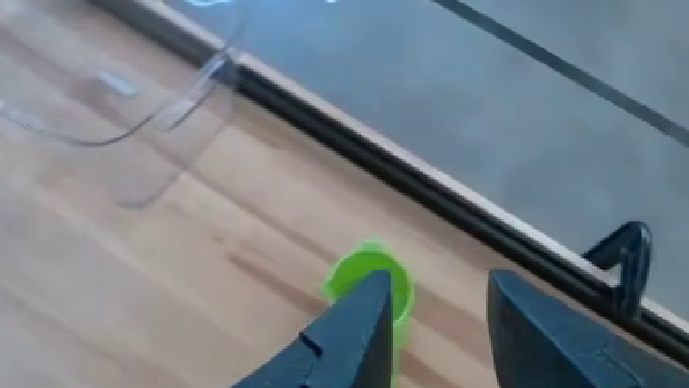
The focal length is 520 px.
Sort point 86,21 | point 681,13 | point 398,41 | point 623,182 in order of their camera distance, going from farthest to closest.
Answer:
point 681,13 → point 398,41 → point 623,182 → point 86,21

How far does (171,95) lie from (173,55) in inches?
1.98

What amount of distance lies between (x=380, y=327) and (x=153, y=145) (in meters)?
0.442

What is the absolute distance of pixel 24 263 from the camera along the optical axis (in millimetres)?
417

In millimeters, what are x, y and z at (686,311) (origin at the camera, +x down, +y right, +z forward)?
(344, 1000, 1420)

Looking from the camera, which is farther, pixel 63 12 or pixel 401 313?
pixel 63 12

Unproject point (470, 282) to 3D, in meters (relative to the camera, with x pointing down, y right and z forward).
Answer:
(0.078, 0.112, 0.448)

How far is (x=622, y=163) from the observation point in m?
1.664

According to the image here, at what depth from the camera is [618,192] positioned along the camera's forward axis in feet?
5.255

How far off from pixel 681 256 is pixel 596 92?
0.653 metres

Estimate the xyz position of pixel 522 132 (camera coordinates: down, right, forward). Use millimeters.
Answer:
(-202, 589, 1674)

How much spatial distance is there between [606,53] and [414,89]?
82.7 centimetres

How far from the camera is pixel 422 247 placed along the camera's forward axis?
460mm

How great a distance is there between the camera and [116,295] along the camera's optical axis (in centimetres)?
41.2

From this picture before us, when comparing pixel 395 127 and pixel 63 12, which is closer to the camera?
pixel 63 12

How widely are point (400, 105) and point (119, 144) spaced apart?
1276mm

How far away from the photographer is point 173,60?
0.530 meters

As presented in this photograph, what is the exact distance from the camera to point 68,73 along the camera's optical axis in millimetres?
509

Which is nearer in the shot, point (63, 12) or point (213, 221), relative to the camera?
point (213, 221)

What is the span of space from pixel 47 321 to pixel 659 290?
1.562 metres

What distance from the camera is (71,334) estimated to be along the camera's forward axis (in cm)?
39.5

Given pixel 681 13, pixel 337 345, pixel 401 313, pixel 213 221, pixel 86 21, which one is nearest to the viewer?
pixel 337 345

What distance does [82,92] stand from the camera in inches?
19.67
